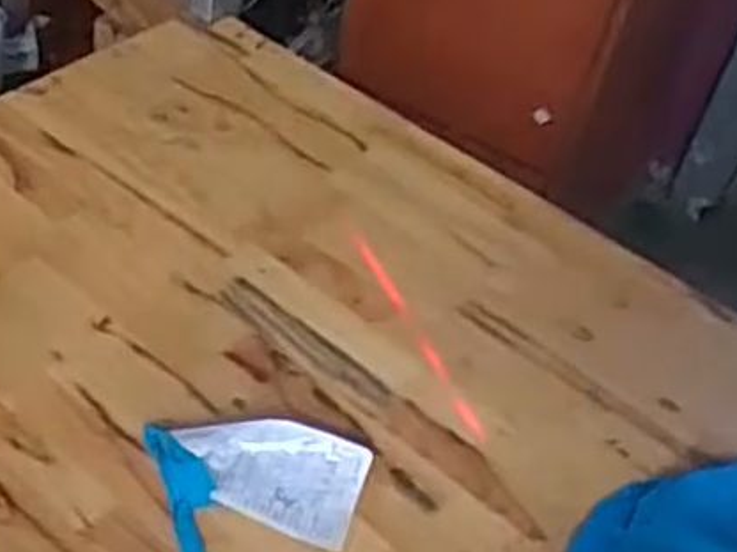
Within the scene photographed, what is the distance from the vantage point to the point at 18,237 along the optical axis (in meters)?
0.931

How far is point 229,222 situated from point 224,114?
0.151 metres

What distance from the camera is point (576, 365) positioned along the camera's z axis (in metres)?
0.961

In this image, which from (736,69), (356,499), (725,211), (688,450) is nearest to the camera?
(356,499)

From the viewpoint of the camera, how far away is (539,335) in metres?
0.976

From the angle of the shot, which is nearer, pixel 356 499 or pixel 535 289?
pixel 356 499

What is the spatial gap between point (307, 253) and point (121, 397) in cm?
22.4

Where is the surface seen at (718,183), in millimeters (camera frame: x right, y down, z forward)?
(667, -178, 2418)

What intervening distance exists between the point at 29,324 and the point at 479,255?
1.279 ft

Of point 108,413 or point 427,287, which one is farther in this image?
point 427,287

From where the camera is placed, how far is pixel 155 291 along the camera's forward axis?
0.919 metres

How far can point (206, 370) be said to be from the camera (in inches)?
34.28

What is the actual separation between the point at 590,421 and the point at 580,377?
1.95 inches

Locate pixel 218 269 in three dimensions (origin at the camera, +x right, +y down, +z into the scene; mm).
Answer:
(-124, -5, 962)

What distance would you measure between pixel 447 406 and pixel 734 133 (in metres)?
1.629

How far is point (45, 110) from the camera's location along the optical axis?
43.59 inches

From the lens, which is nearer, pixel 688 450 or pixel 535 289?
pixel 688 450

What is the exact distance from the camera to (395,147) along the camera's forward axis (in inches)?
43.56

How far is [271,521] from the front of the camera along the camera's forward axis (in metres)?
0.779

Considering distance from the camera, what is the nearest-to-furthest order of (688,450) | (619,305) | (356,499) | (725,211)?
(356,499) → (688,450) → (619,305) → (725,211)

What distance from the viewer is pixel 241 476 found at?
0.788 metres

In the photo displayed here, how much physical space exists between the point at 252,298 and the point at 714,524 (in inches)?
14.84

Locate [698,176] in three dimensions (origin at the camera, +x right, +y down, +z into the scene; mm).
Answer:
(626, -191, 2398)
